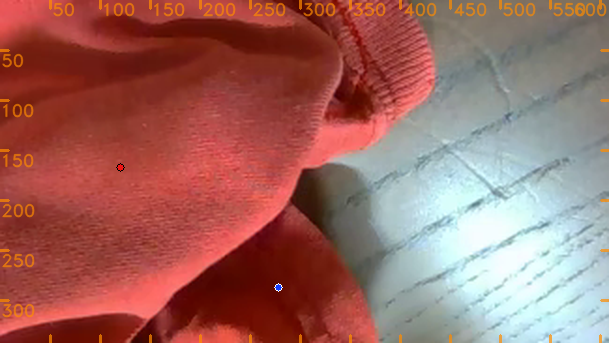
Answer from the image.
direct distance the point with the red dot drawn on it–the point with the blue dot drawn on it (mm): 50
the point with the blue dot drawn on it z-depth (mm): 153
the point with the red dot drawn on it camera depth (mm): 134
